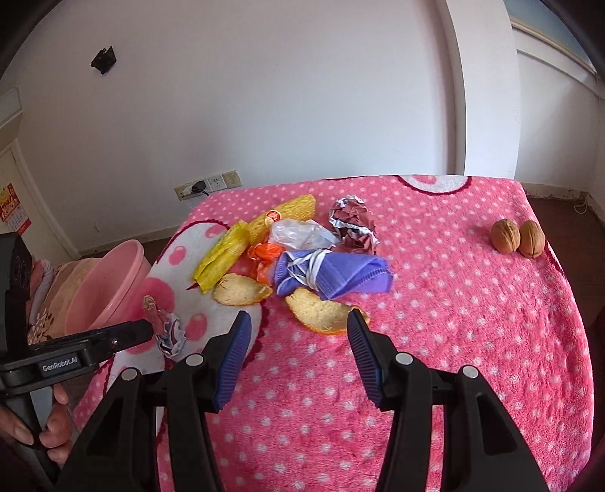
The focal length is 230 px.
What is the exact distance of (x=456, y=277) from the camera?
0.551 feet

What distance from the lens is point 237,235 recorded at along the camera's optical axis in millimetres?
246

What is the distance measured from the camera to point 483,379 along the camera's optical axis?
0.056 metres

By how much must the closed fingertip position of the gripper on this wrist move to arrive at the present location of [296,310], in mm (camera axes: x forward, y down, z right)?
(48, 5, -4)

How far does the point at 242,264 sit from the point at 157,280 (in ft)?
0.419

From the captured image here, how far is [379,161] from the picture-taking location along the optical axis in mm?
860

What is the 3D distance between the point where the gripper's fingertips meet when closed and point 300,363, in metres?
0.050

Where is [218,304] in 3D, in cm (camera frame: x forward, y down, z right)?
(22.0, 4.8, -8.2)

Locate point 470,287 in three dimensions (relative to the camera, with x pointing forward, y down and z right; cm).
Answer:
(15.7, 2.5, 14.3)

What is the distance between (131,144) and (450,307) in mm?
1476

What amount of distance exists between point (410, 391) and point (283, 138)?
3.170 ft

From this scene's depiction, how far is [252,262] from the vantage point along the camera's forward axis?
0.822 ft

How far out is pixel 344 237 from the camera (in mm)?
208

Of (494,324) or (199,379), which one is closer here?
(199,379)

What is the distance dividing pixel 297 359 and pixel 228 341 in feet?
0.280

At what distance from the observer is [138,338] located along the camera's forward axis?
0.461 ft

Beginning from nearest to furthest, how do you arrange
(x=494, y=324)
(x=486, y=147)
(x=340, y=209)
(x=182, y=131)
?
(x=494, y=324), (x=340, y=209), (x=486, y=147), (x=182, y=131)

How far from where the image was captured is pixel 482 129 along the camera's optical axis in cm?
54.0

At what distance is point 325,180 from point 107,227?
210.9 cm

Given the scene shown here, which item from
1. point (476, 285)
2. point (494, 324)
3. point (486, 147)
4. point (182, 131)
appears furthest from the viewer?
point (182, 131)

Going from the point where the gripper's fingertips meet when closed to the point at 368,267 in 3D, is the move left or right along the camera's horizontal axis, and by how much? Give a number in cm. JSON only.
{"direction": "right", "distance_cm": 4.7}

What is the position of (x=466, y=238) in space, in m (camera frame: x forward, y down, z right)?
(0.192, -0.019, 0.168)

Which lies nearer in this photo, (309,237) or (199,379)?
(199,379)

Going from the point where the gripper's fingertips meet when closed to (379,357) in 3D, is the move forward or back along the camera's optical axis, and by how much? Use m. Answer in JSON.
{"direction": "back", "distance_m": 0.049}

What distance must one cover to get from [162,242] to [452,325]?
1.679m

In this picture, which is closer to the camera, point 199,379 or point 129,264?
point 199,379

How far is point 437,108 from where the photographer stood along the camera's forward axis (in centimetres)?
63.1
